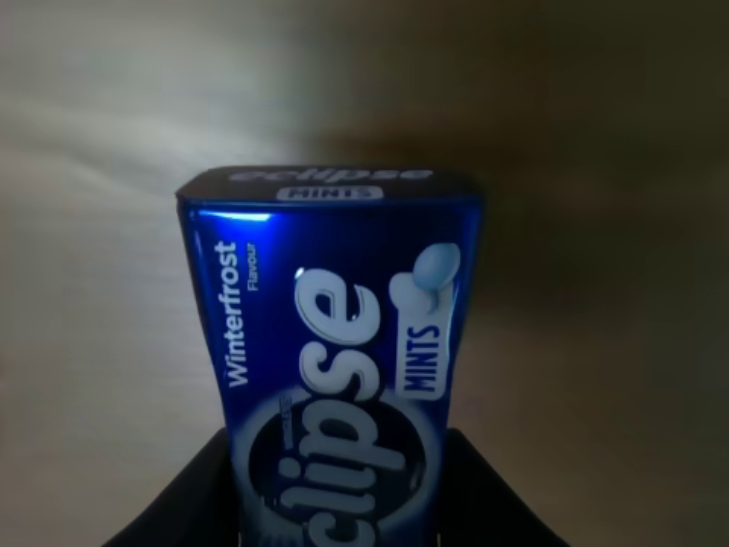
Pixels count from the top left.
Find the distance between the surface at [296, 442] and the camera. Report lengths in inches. Its depth is about 2.8 in.
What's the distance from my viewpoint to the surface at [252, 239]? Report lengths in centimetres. 6.1 cm.
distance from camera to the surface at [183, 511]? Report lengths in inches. Roughly 2.4 in.
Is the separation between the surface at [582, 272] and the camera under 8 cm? No
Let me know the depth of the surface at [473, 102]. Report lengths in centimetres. Roughly 13.1 cm.
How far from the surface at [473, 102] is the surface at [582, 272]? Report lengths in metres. It's about 0.060 m.
